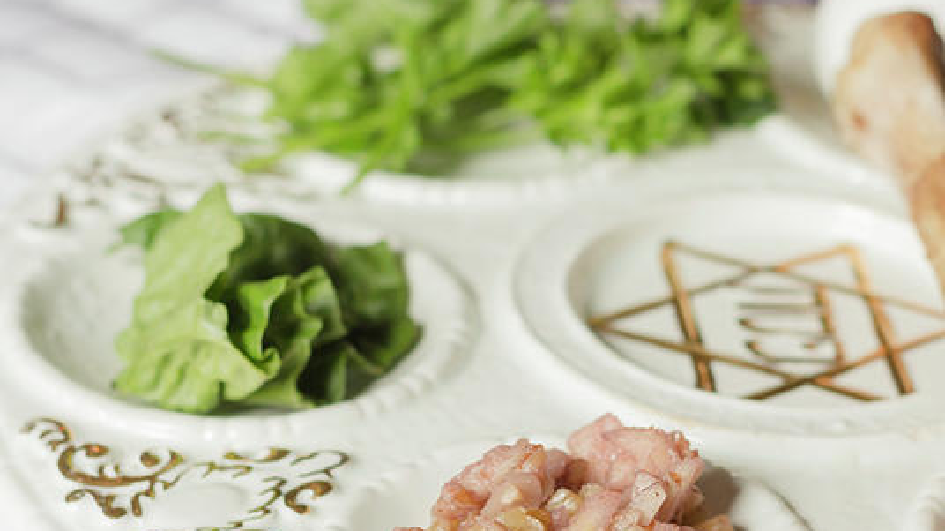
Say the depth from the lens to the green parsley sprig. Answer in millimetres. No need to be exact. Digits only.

541

